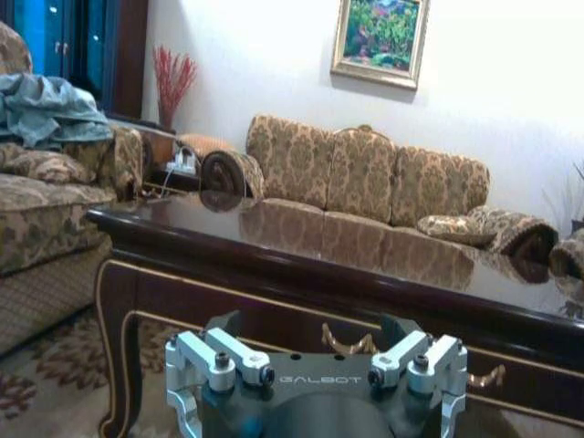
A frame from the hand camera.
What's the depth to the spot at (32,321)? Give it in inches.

approx. 44.6 inches

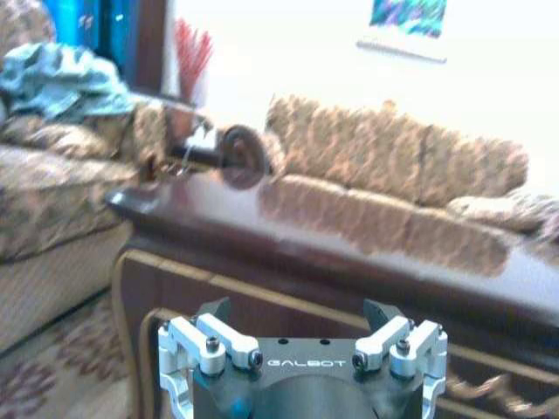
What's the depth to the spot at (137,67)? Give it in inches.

approx. 96.3 inches

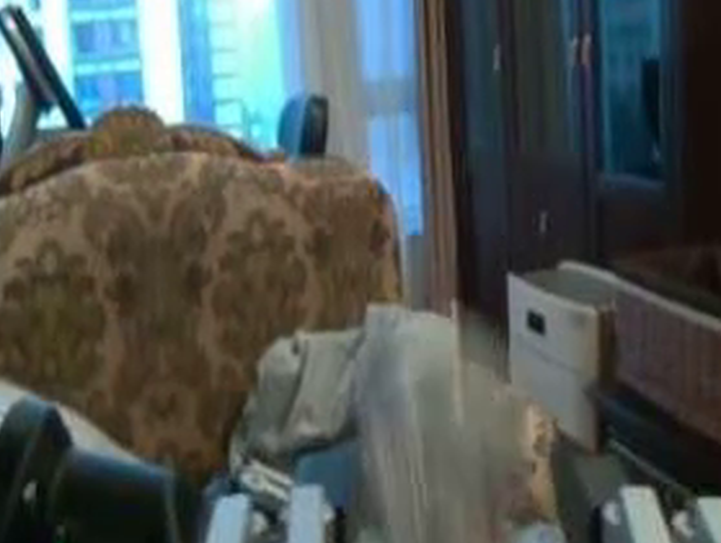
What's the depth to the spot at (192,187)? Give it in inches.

approx. 60.1 inches

